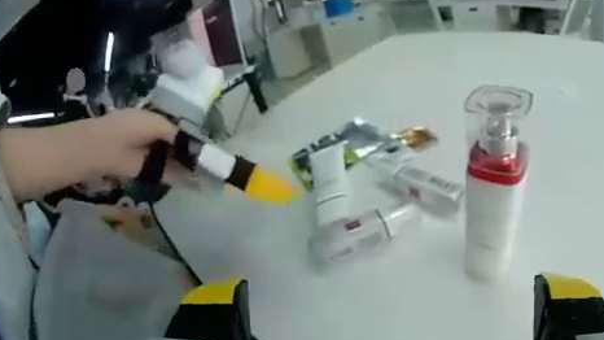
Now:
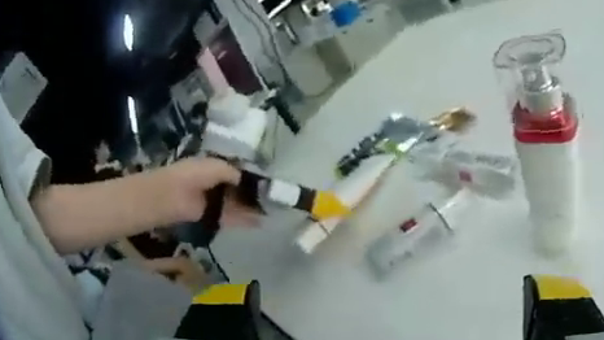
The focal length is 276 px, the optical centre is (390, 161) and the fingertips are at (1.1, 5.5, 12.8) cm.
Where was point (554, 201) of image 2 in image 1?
[489, 234]
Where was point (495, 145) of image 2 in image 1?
[449, 171]
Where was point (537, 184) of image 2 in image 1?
[477, 217]
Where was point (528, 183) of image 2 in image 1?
[469, 214]
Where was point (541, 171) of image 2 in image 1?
[483, 206]
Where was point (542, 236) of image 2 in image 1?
[473, 262]
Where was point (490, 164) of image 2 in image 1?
[440, 186]
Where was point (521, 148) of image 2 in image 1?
[470, 183]
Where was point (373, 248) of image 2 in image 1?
[316, 239]
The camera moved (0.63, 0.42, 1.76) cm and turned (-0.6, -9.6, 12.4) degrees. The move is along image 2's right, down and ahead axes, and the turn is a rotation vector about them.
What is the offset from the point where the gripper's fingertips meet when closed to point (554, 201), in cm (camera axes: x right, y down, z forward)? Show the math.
In image 1: (489, 234)
Lens distortion: too large to triangulate
Depth by eye ≈ 15.4 cm
Right of the camera ≈ 10.6 cm
Down from the camera ≈ 2.6 cm
From the fingertips = (right, down, depth) - fingertips = (10.6, 2.6, 15.4) - (1.1, 5.5, 12.8) = (9.5, -2.9, 2.6) cm
Between the fingers? no
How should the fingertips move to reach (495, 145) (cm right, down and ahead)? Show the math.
In image 1: (449, 171)
Lens distortion: small
Without the rotation = (449, 171) rotated by (0.6, 9.6, -12.4) degrees = (500, 150)
Disparity in x = 500 - 495 = 5 px, too small to triangulate
Depth by eye ≈ 32.6 cm
Right of the camera ≈ 13.2 cm
Down from the camera ≈ -2.0 cm
From the fingertips = (right, down, depth) - fingertips = (13.2, -2.0, 32.6) - (1.1, 5.5, 12.8) = (12.1, -7.5, 19.8) cm
Between the fingers? no
